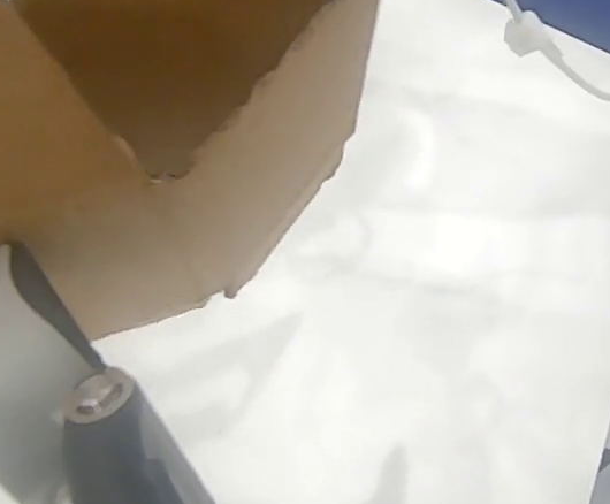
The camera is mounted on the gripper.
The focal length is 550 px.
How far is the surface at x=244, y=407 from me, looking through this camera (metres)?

I'd estimate 0.355 metres.

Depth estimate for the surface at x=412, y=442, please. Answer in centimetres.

That's 34.3 centimetres.

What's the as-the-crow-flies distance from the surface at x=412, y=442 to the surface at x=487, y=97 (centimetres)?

I'd say 28.9 centimetres.

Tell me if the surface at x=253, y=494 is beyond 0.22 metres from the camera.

yep

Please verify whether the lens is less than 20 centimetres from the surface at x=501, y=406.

nope

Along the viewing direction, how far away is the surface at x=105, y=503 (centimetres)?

I'd estimate 7.3 centimetres.

